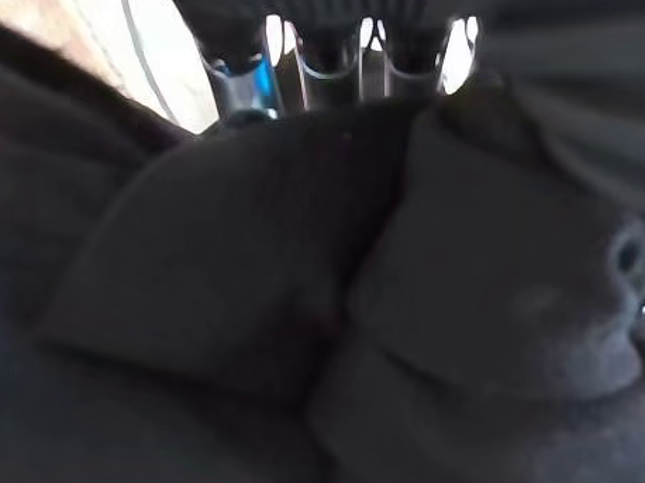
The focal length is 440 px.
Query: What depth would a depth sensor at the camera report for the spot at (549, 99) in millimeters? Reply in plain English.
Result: That's 58 mm.
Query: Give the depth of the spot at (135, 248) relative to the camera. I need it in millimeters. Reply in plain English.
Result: Close to 72 mm.
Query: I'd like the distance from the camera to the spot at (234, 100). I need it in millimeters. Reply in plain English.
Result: Around 113 mm.
